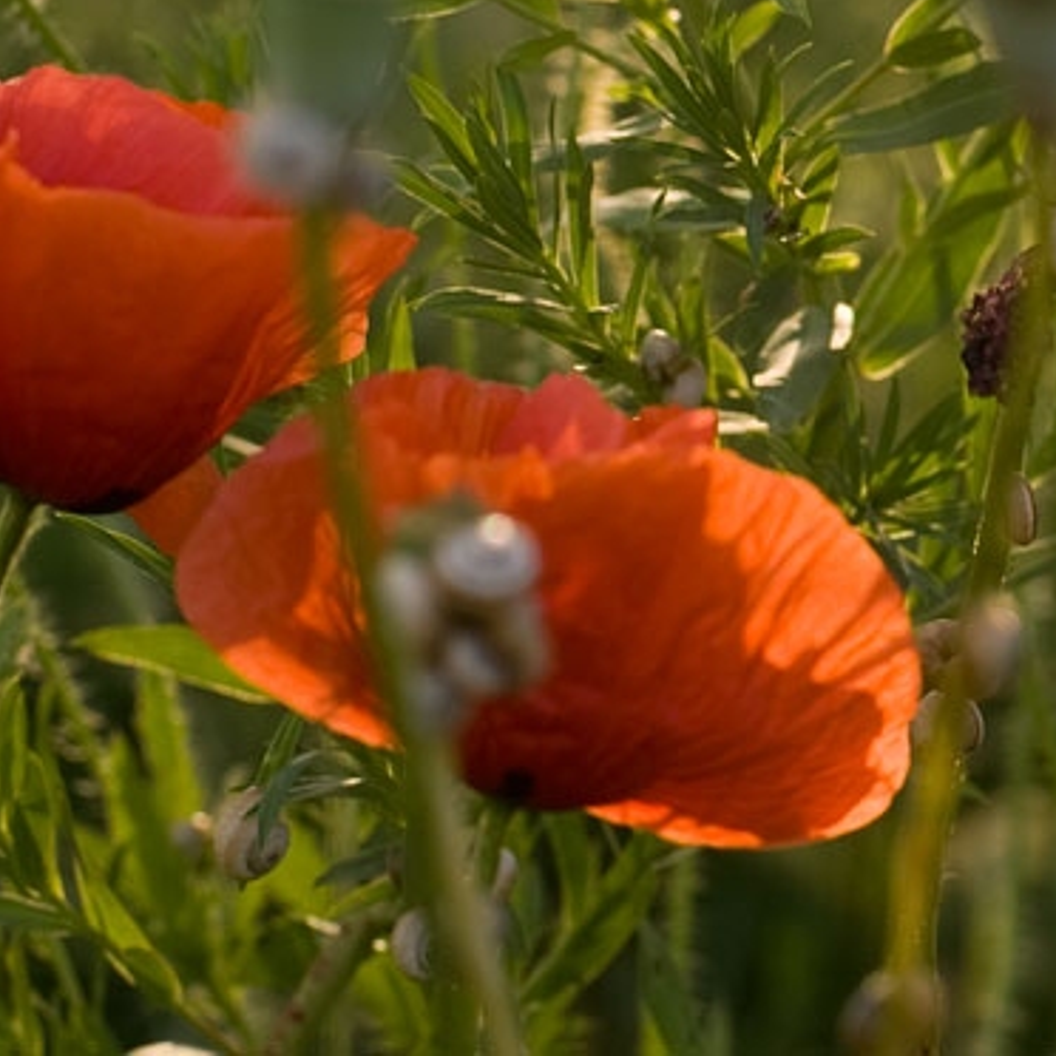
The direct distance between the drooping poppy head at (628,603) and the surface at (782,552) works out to 0.015 m.
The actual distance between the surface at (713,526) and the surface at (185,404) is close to 0.057 m.
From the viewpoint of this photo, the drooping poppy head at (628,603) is 0.435 m away.
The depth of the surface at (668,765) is 0.443 m.
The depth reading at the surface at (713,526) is 0.438 m.
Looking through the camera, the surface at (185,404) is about 0.461 m away.
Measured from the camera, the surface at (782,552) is 0.440 m away.
